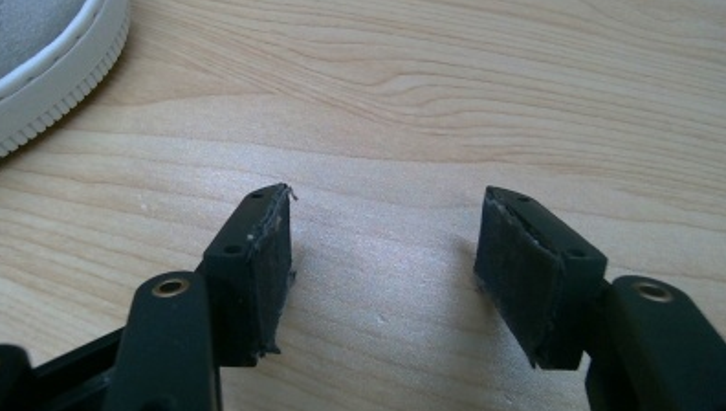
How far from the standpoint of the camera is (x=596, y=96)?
14.1cm

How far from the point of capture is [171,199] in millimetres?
115

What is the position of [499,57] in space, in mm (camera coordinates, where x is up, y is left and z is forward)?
(55, -51, 149)

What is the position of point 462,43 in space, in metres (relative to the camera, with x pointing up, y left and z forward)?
(0.062, -0.038, 0.153)

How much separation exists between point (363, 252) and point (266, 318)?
4.1 cm

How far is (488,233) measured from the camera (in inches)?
3.49

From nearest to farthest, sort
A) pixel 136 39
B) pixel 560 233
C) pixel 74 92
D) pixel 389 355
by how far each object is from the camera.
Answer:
pixel 560 233 < pixel 389 355 < pixel 74 92 < pixel 136 39

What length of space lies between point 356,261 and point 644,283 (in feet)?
0.210

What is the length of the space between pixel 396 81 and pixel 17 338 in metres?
0.132

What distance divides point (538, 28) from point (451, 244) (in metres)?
0.104

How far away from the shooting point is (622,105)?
14.0 cm

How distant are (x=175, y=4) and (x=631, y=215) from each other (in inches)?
7.16

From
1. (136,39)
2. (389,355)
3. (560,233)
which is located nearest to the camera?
(560,233)

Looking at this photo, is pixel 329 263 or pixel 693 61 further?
pixel 693 61

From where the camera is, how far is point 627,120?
0.137m

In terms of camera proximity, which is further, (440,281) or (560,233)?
(440,281)

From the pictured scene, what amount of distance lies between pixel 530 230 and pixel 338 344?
0.172 ft

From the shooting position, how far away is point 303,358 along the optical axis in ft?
0.313

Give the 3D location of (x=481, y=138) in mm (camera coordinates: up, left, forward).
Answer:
(22, -38, 130)

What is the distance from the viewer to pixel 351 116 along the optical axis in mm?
133

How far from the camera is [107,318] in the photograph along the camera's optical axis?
0.098 meters

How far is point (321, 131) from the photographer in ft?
0.424

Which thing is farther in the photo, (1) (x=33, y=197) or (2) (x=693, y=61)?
(2) (x=693, y=61)
